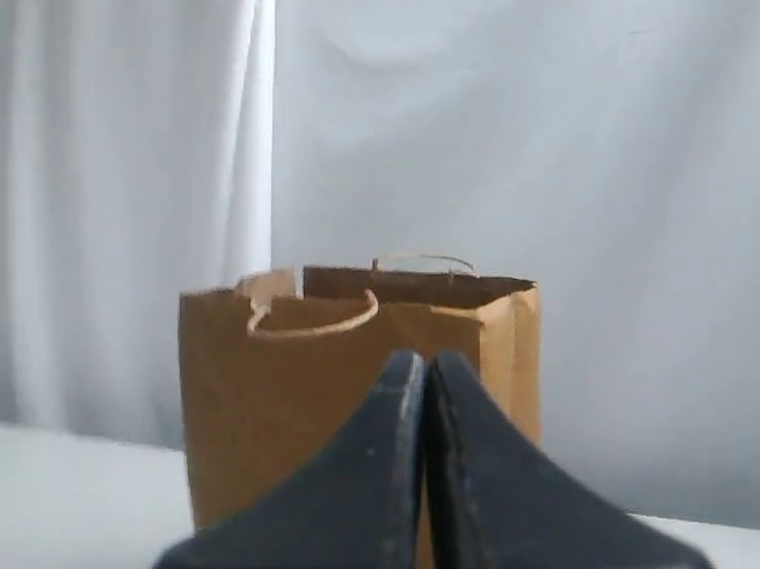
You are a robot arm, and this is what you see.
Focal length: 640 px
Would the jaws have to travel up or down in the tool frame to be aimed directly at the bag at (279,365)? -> down
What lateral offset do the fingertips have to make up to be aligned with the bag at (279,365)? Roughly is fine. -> left by 8 centimetres
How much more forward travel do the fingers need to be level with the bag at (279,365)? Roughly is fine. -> approx. 25 centimetres
